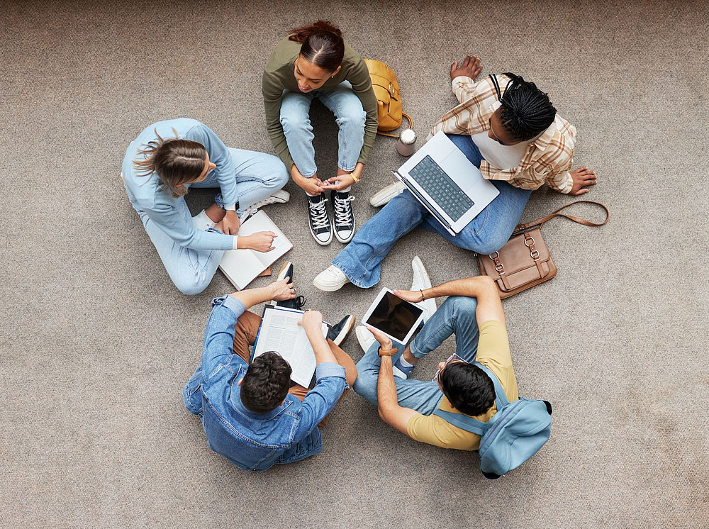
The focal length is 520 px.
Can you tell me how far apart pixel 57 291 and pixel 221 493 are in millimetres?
1196

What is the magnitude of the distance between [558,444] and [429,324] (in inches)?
33.3

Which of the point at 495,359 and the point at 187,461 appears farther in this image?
the point at 187,461

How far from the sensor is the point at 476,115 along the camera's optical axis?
209 cm

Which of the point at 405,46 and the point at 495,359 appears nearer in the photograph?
the point at 495,359

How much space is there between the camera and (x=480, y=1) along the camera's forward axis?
2.56m

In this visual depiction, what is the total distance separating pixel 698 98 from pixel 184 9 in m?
2.53

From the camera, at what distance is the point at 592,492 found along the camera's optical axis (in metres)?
2.34

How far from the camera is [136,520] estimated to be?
232cm

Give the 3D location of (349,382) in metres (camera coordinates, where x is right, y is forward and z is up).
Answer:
(-0.02, 2.20, -0.50)

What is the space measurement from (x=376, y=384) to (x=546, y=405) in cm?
67

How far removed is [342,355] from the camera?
2238 mm

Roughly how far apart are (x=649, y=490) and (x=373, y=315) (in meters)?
1.48

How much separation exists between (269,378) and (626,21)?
2403 millimetres

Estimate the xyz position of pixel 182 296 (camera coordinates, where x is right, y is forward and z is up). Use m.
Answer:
(-0.80, 2.43, -0.15)

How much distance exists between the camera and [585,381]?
7.84 feet

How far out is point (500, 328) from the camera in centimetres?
189

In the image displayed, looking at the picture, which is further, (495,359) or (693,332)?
(693,332)

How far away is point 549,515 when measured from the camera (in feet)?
7.66

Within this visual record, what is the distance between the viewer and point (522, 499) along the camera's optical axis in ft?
7.68

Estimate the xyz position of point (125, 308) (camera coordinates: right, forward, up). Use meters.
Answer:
(-1.05, 2.40, -0.20)
